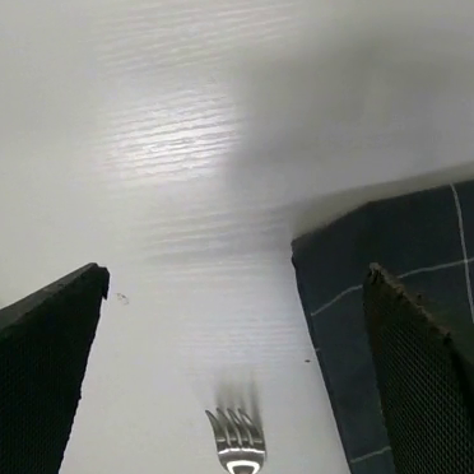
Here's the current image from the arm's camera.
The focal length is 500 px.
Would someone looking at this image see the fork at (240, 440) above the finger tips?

no

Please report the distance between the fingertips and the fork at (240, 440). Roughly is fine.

0.16 meters

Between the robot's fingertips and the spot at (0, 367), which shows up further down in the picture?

the spot at (0, 367)

